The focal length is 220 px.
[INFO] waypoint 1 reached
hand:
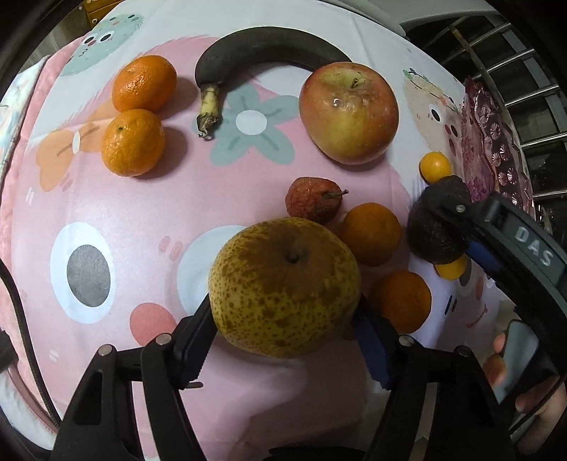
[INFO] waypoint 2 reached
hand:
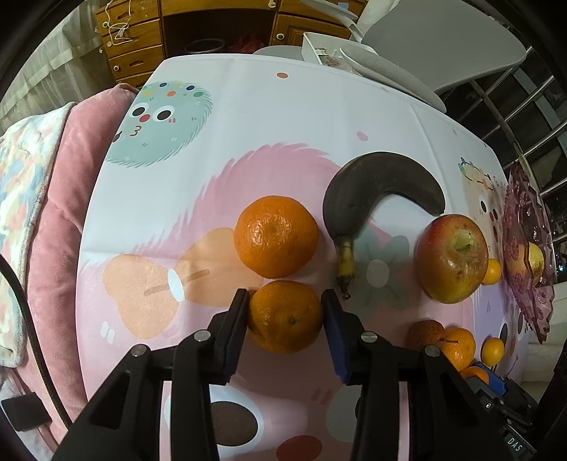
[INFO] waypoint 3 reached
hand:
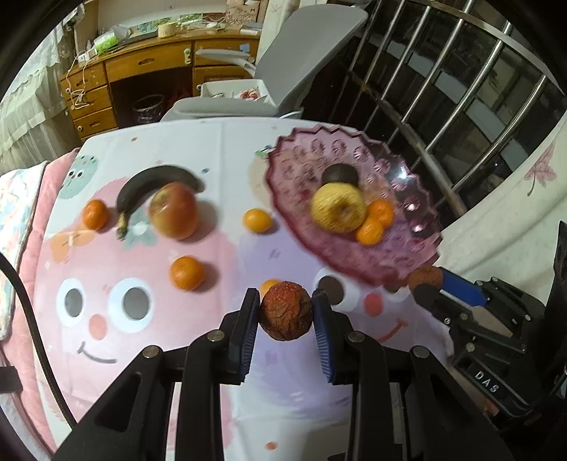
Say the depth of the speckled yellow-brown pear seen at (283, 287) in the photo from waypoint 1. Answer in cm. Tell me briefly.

Approximately 7.5 centimetres.

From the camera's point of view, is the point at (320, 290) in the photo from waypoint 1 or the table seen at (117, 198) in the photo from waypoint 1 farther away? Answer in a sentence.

My answer is the table seen at (117, 198) in the photo from waypoint 1.

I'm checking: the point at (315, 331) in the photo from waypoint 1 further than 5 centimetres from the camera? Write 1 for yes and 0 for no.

1

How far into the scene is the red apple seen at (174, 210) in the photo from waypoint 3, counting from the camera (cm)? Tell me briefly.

Roughly 22.0 centimetres from the viewpoint.

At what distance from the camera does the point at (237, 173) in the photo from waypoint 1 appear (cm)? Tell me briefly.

Roughly 12.7 centimetres.

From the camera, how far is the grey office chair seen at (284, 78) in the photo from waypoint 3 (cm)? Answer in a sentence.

It's roughly 50.7 centimetres from the lens.

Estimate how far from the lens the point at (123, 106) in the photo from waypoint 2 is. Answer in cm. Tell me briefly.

Looks like 31.0 centimetres.

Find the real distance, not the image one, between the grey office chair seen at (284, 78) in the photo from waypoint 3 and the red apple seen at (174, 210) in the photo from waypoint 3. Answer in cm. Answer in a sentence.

They're about 53.7 centimetres apart.

